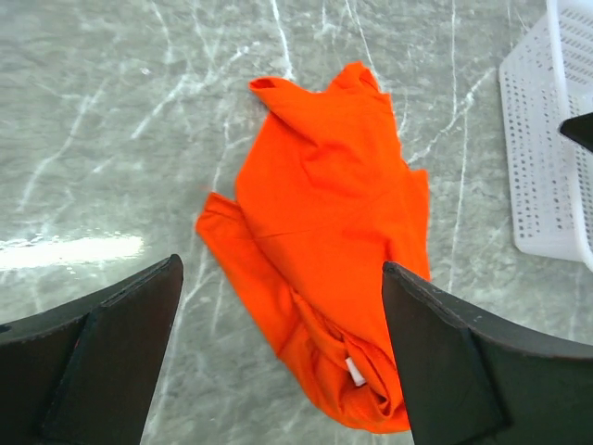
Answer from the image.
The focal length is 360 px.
Operator: Fingers closer to the orange cloth at x=330, y=206 or the white basket at x=547, y=74?
[a] the white basket
[b] the orange cloth
Robot: b
